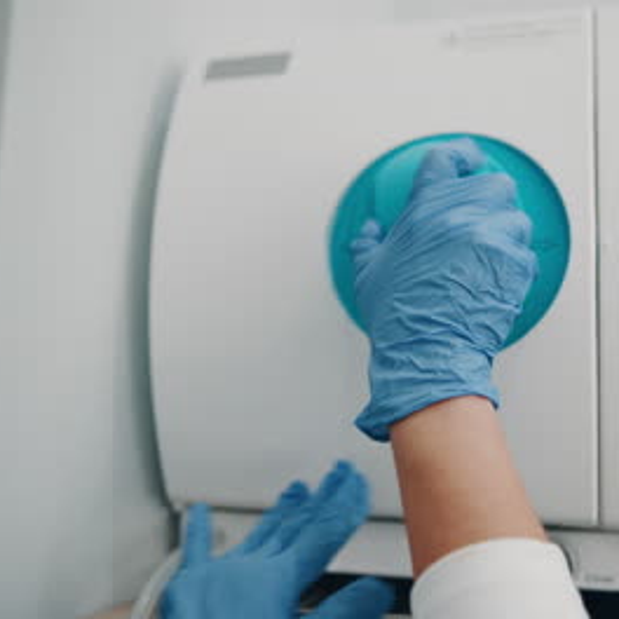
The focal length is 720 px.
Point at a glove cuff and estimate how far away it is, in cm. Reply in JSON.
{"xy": [420, 388], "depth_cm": 40.6}
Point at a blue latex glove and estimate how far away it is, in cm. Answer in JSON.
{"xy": [441, 287], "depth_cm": 42.9}
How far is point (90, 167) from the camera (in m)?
0.513
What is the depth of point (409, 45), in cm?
54.4
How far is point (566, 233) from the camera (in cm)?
49.3
